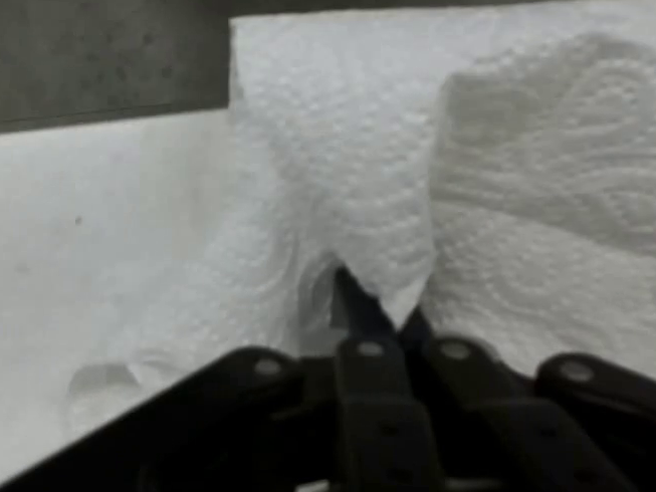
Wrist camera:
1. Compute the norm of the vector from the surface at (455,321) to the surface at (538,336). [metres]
~0.018 metres
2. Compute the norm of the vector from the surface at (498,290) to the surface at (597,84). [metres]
~0.046 metres
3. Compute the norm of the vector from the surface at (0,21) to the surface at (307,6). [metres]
~0.449 metres
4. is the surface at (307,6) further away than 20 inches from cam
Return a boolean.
true
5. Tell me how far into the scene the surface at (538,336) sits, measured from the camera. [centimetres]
~16.6 centimetres
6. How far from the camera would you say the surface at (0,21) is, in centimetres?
~102.8 centimetres
